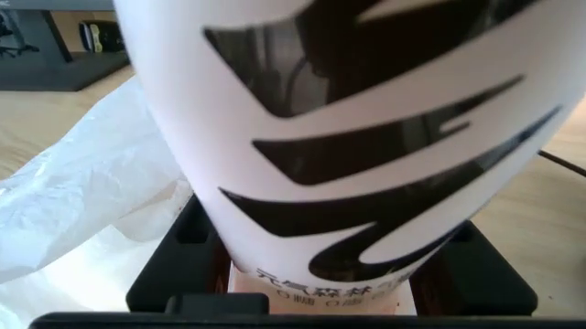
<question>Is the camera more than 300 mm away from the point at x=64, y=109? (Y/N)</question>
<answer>Y.</answer>
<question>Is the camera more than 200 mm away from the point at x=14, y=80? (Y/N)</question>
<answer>Y.</answer>
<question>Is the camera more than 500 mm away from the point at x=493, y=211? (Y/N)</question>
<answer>N.</answer>
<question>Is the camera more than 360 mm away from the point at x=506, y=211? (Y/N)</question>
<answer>N.</answer>
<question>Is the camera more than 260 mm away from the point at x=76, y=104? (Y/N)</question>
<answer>Y.</answer>
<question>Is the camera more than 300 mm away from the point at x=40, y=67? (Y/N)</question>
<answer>Y.</answer>
